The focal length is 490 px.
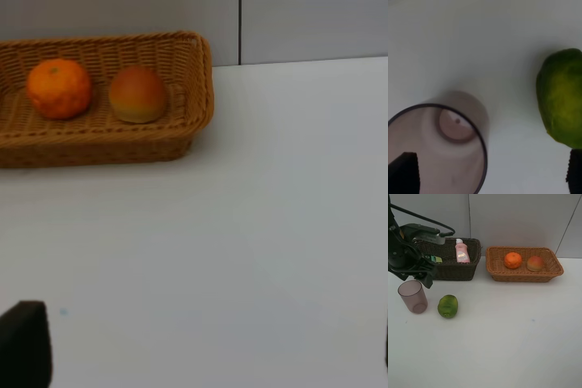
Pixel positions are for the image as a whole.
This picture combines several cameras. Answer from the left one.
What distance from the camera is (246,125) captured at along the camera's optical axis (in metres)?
0.59

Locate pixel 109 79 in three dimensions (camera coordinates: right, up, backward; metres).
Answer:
(-0.109, 0.149, -0.635)

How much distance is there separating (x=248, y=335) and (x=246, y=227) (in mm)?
115

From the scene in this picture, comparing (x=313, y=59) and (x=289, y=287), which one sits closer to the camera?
(x=289, y=287)

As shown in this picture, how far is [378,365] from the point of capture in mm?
376

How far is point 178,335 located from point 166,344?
13 millimetres

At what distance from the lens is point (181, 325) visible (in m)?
0.41

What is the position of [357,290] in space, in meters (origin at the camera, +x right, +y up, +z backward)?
(0.142, -0.084, -0.422)

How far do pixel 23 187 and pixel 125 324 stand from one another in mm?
214

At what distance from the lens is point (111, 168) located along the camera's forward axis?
21.67 inches

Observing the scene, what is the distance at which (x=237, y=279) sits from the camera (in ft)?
1.44

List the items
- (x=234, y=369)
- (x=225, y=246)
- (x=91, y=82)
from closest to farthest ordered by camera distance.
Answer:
1. (x=234, y=369)
2. (x=225, y=246)
3. (x=91, y=82)

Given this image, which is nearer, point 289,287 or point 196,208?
point 289,287

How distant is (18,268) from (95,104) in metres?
0.24

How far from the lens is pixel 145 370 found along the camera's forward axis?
0.39 metres

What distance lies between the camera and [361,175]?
0.52 m

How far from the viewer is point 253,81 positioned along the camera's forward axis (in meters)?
0.65
